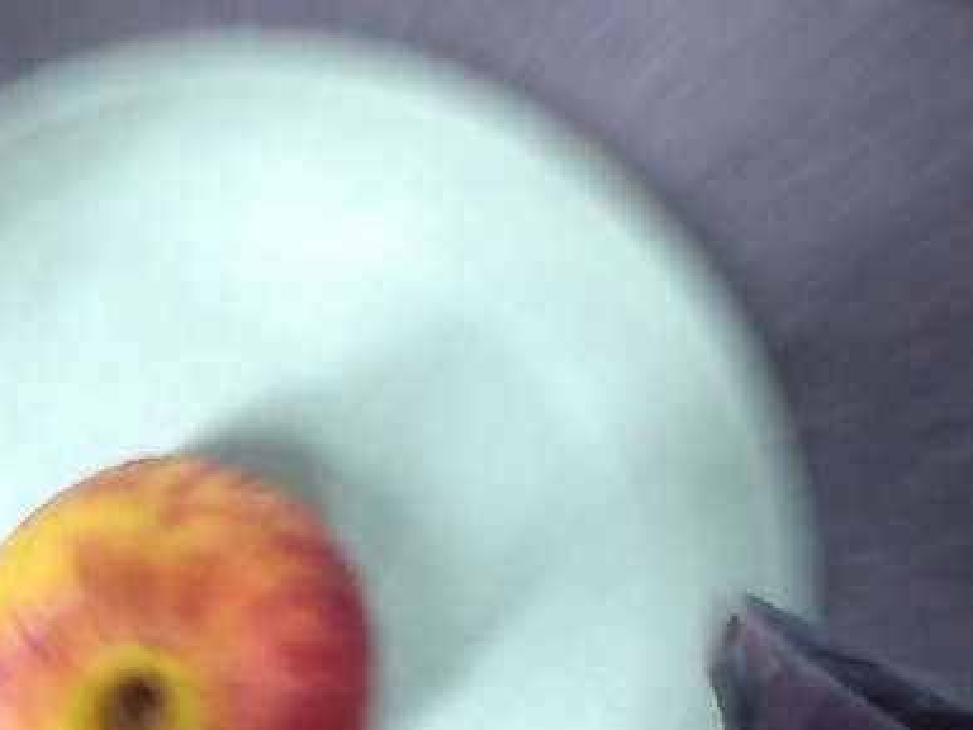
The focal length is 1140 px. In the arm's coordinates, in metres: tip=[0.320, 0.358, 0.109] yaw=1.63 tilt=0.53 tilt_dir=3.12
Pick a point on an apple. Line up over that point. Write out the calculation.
Apple: pixel (158, 675)
Spot straight below the gripper: (309, 613)
Error right in the image ≈ -0.020 m
Error up in the image ≈ -0.008 m
Image right, in the arm's axes = (cos(yaw), sin(yaw)) = (cos(1.63), sin(1.63)) = (-0.059, 0.998)
Image up, in the arm's axes = (-sin(yaw), cos(yaw)) = (-0.998, -0.059)
Move = error right * image right + error up * image up = -0.020 * (-0.059, 0.998) + (-0.008) * (-0.998, -0.059) = (0.009, -0.019) m
Goal = tip + move = (0.320, 0.358) + (0.009, -0.019) = (0.329, 0.339) m
Distance to move = sqrt(0.009^2 + (-0.019)^2) = 0.021 m
Lined up to begin with (within 0.02 m)? 0.021 >= 0.02, so no
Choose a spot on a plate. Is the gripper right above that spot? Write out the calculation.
Plate: pixel (320, 262)
Spot straight below the gripper: (309, 613)
Error right in the image ≈ 0.004 m
Error up in the image ≈ 0.066 m
Image right, in the arm's axes = (cos(yaw), sin(yaw)) = (cos(1.63), sin(1.63)) = (-0.059, 0.998)
Image up, in the arm's axes = (-sin(yaw), cos(yaw)) = (-0.998, -0.059)
Move = error right * image right + error up * image up = 0.004 * (-0.059, 0.998) + 0.066 * (-0.998, -0.059) = (-0.066, 0.000) m
Goal = tip + move = (0.320, 0.358) + (-0.066, 0.000) = (0.254, 0.358) m
Distance to move = sqrt((-0.066)^2 + 0.000^2) = 0.066 m
Lined up (within 0.02 m)? 0.066 >= 0.02, so no
